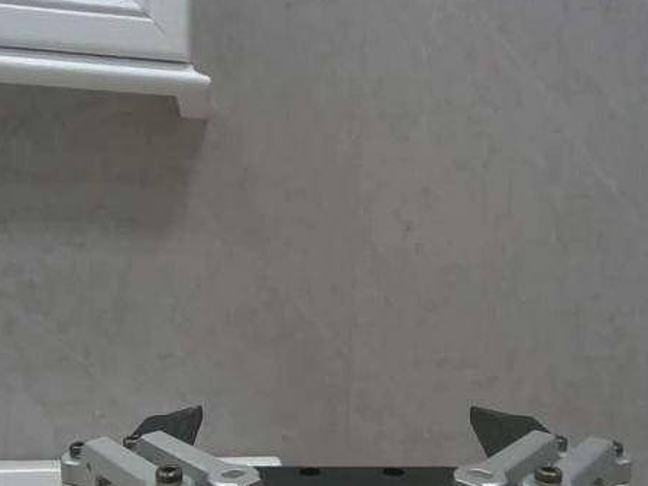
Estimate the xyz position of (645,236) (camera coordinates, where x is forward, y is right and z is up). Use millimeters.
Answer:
(693, 392, 7)

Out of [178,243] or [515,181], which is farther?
[515,181]

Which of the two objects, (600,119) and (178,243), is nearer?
(178,243)

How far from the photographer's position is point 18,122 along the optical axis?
554 millimetres

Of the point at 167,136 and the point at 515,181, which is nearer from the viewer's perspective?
the point at 167,136

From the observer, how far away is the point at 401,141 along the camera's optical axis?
0.634 metres

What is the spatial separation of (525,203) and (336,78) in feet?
0.854

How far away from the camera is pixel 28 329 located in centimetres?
55.7

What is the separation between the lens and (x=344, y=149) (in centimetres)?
62.2

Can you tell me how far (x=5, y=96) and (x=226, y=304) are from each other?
11.78 inches

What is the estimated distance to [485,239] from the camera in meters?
0.655

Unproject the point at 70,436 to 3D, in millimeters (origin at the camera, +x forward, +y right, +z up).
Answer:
(568, -267, -203)

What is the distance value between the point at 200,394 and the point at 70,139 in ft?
0.967

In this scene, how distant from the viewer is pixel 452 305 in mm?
649

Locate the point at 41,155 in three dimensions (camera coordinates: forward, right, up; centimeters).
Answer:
(55.9, -28.2, 8.7)

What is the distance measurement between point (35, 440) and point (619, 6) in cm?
81.1

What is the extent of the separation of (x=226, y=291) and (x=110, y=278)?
0.392 feet

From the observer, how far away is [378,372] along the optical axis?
636 millimetres

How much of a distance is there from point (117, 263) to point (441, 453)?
1.402ft

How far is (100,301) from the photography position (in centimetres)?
57.1

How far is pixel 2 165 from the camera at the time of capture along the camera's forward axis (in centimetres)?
55.2
